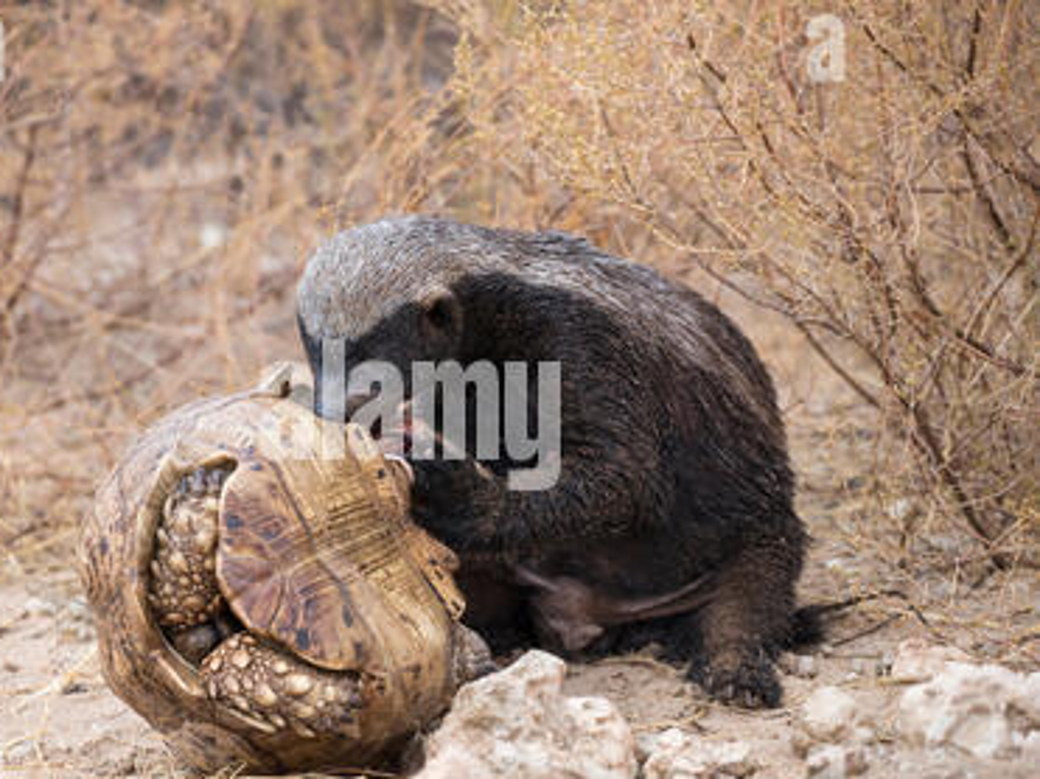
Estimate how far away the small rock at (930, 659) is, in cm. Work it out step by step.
Endpoints: (891, 660), (970, 660)
True size ≈ 21.0 cm
Size in pixels = 970 - 891 = 79 px
Focal length ≈ 1360 px
Depth = focal length · true size / size in pixels = 1360 · 21.0 / 79 = 361.5 cm
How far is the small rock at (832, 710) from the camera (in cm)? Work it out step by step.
Endpoints: (798, 713), (858, 713)
True size ≈ 14.6 cm
Size in pixels = 858 - 798 = 60 px
Depth = focal length · true size / size in pixels = 1360 · 14.6 / 60 = 330.9 cm
